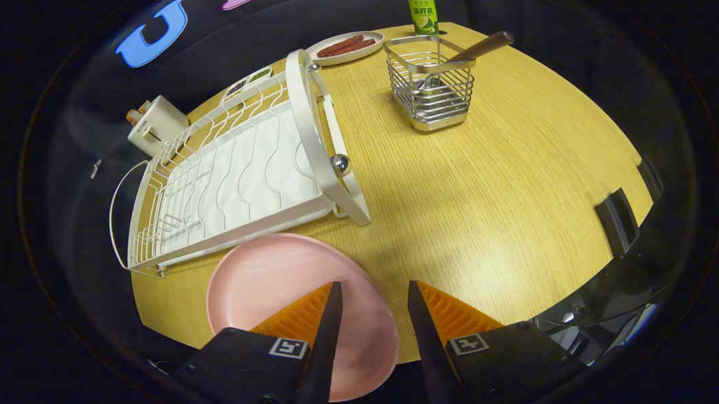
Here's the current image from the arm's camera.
- Measure point (x=370, y=86) to the bench located at (x=511, y=170), straight line. Report lengths in mm. Leave out the unit.
= 245
- Compute the depth of point (x=370, y=86) in camera coordinates. Report lengths in mm. Leave out the unit.
= 295
- What's the z-distance of the spoon located at (x=477, y=49) from the camera in mm? Leave out the unit.
= 107
